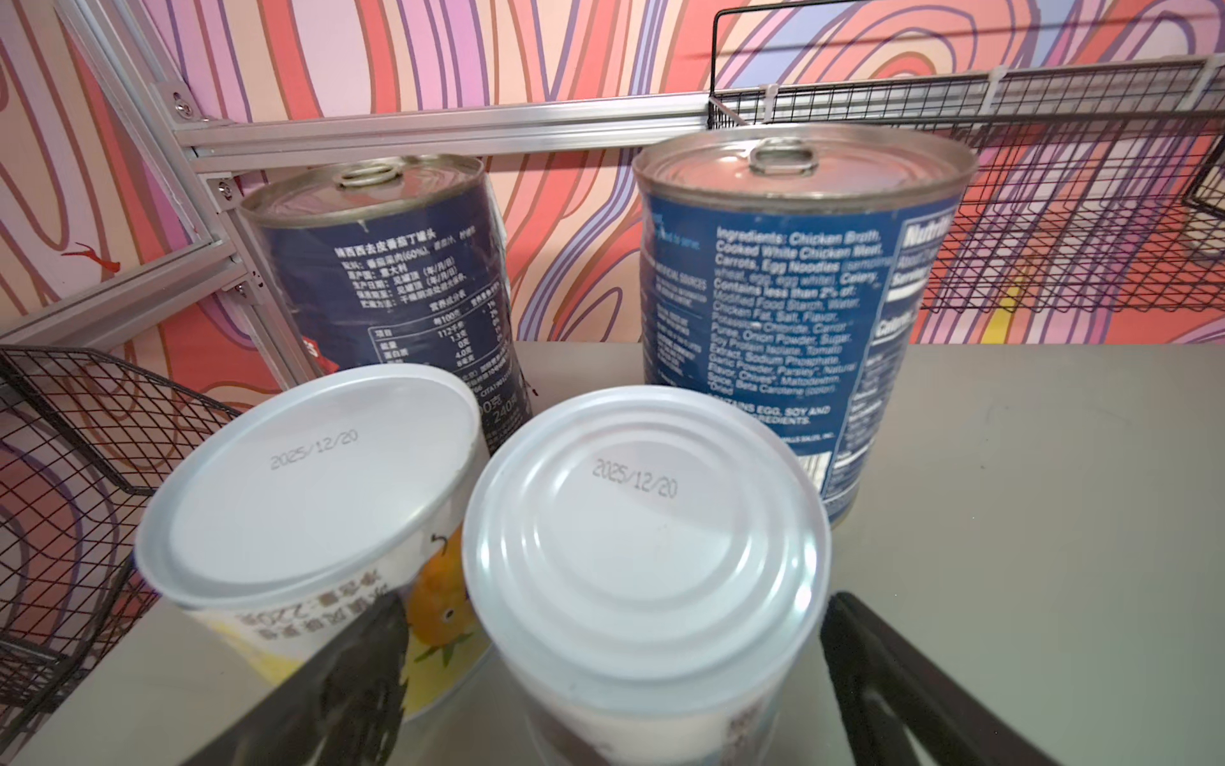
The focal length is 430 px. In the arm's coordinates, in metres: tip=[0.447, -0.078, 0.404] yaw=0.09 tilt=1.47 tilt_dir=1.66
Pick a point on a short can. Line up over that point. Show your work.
Short can: at (645, 549)
Going straight down, the gripper lands at: (613, 623)
Offset right in the picture ≈ 0.007 m
Offset up in the picture ≈ 0.001 m
Picture right, in the arm's axes = (cos(yaw), sin(yaw)) = (cos(0.09), sin(0.09)) = (0.996, 0.090)
Picture up, in the arm's axes = (-sin(yaw), cos(yaw)) = (-0.090, 0.996)
Move = offset right · picture right + offset up · picture up = 0.007 · (0.996, 0.090) + 0.001 · (-0.090, 0.996) = (0.007, 0.002) m
Target = tip + move = (0.447, -0.078) + (0.007, 0.002) = (0.454, -0.076) m
Length of the move = √(0.007² + 0.002²) = 0.007 m
Lined up before the move (within 0.02 m)? 0.007 < 0.02, so yes
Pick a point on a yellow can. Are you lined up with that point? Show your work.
Yellow can: at (312, 477)
Going straight down, the gripper lands at: (613, 623)
Offset right in the picture ≈ -0.072 m
Offset up in the picture ≈ 0.024 m
Picture right, in the arm's axes = (cos(yaw), sin(yaw)) = (cos(0.09), sin(0.09)) = (0.996, 0.090)
Picture up, in the arm's axes = (-sin(yaw), cos(yaw)) = (-0.090, 0.996)
Move = offset right · picture right + offset up · picture up = -0.072 · (0.996, 0.090) + 0.024 · (-0.090, 0.996) = (-0.074, 0.017) m
Target = tip + move = (0.447, -0.078) + (-0.074, 0.017) = (0.373, -0.061) m
Length of the move = √((-0.074)² + 0.017²) = 0.076 m
Lined up (within 0.02 m)? 0.076 ≥ 0.02, so no
